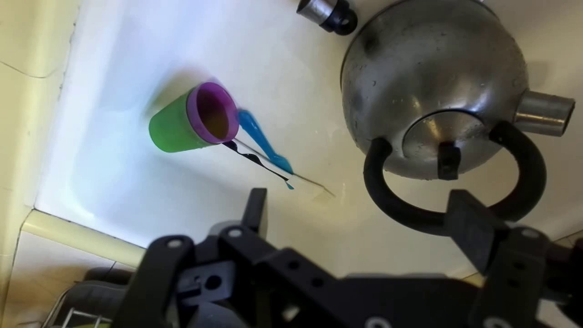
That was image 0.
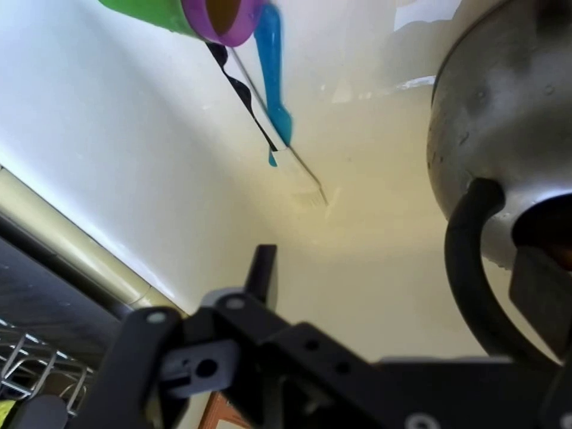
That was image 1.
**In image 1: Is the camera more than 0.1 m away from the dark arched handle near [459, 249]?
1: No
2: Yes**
2: Yes

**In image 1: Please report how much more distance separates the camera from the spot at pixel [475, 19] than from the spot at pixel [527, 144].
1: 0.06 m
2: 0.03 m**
1: 0.06 m

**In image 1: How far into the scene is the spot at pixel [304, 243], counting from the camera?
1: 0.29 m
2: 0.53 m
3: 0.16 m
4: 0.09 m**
2: 0.53 m

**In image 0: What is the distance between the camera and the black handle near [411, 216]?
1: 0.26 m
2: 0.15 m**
1: 0.26 m

